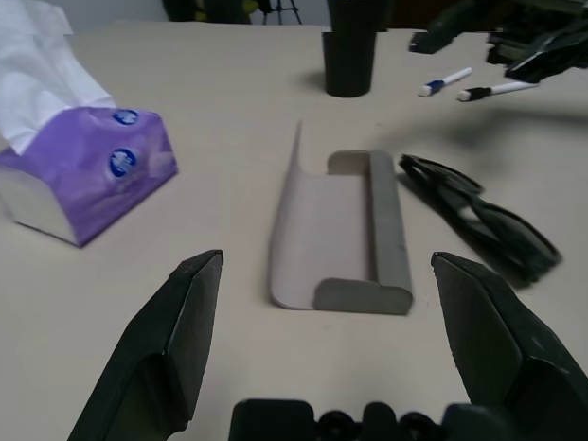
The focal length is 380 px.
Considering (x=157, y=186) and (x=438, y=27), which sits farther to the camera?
(x=157, y=186)

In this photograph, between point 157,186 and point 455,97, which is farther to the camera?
point 455,97

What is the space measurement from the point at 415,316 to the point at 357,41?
340mm

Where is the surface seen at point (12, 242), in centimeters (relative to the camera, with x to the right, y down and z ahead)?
(-23.2, 1.8, 30.1)

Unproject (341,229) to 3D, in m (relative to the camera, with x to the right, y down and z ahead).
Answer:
(0.036, 0.007, 0.282)

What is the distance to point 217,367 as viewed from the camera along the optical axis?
0.667 ft

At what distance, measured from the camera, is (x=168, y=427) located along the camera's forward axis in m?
0.08

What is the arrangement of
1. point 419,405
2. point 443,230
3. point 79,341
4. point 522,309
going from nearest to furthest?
point 522,309 → point 419,405 → point 79,341 → point 443,230

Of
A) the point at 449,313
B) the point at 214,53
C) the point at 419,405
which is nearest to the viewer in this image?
the point at 449,313

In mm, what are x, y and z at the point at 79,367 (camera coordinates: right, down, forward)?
(-123, 85, 209)

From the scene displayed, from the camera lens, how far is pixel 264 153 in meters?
0.38

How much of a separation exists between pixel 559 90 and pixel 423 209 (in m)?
0.30

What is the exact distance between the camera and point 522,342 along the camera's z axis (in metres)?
0.07

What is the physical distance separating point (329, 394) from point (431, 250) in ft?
0.41

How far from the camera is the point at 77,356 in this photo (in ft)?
0.70

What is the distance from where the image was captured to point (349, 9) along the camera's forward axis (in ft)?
1.32

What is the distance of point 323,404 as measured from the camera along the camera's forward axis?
0.18 metres

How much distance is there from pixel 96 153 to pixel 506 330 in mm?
296

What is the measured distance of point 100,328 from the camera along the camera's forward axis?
22.9cm

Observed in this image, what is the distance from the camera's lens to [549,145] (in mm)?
352

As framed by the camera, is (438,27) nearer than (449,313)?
No

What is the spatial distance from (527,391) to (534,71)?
250mm

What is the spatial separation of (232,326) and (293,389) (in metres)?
0.05
